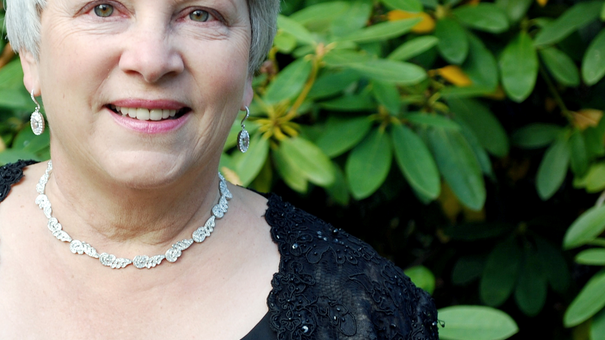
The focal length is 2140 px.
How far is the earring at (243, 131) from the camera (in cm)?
143.5
